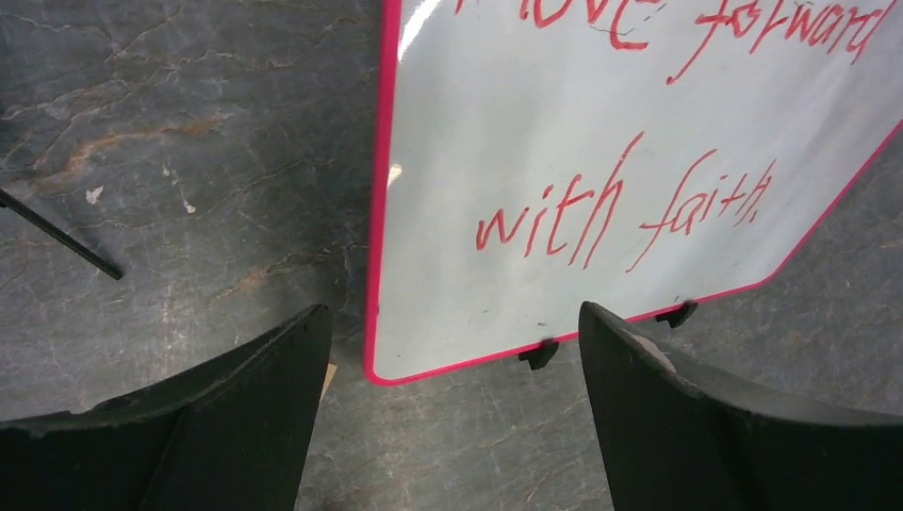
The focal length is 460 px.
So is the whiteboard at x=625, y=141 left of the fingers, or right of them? right
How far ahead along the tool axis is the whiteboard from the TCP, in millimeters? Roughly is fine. roughly 120 millimetres
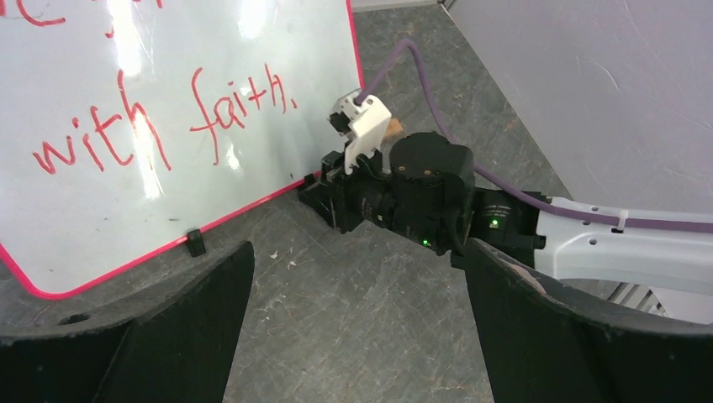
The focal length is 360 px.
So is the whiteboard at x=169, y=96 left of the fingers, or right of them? left
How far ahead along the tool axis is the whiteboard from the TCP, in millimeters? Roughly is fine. roughly 225 millimetres
